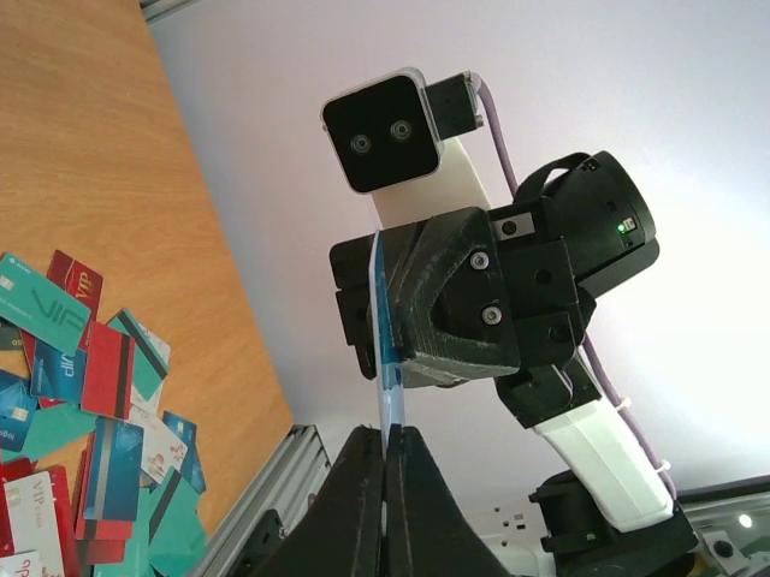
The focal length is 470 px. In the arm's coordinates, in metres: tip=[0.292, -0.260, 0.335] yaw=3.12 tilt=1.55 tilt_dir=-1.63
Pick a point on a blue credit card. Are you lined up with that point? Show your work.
Blue credit card: pixel (19, 420)
Where the gripper would land if lowered vertically: left of the picture
Error right in the picture ~ 0.063 m
Error up in the picture ~ 0.186 m
Picture right, in the arm's axes = (cos(yaw), sin(yaw)) = (cos(3.12), sin(3.12)) = (-1.000, 0.022)
Picture up, in the arm's axes = (-sin(yaw), cos(yaw)) = (-0.022, -1.000)
Move = error right * picture right + error up * picture up = 0.063 * (-1.000, 0.022) + 0.186 * (-0.022, -1.000) = (-0.067, -0.185) m
New position = tip + move = (0.292, -0.260) + (-0.067, -0.185) = (0.225, -0.445) m
Length of the move = sqrt((-0.067)**2 + (-0.185)**2) = 0.197 m
Lined up (within 0.02 m)? 0.197 >= 0.02, so no
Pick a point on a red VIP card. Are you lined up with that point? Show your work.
Red VIP card: pixel (111, 348)
Where the gripper would land if lowered vertically: left of the picture
Error right in the picture ~ 0.077 m
Error up in the picture ~ 0.294 m
Picture right, in the arm's axes = (cos(yaw), sin(yaw)) = (cos(3.12), sin(3.12)) = (-1.000, 0.022)
Picture up, in the arm's axes = (-sin(yaw), cos(yaw)) = (-0.022, -1.000)
Move = error right * picture right + error up * picture up = 0.077 * (-1.000, 0.022) + 0.294 * (-0.022, -1.000) = (-0.083, -0.292) m
New position = tip + move = (0.292, -0.260) + (-0.083, -0.292) = (0.209, -0.552) m
Length of the move = sqrt((-0.083)**2 + (-0.292)**2) = 0.304 m
Lined up (within 0.02 m)? 0.304 >= 0.02, so no
